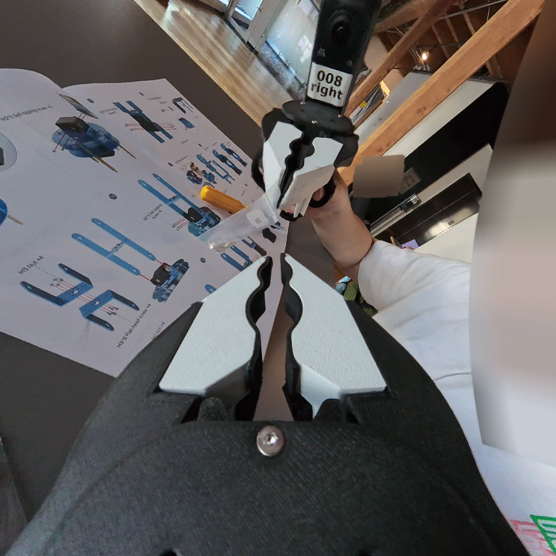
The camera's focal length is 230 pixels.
pixel (210, 149) / the instruction sheet at (45, 186) distance:
24 cm.
3D dist pixel (209, 248) to pixel (455, 183):
586 cm.
depth reading for the instruction sheet at (45, 186):
16 cm.
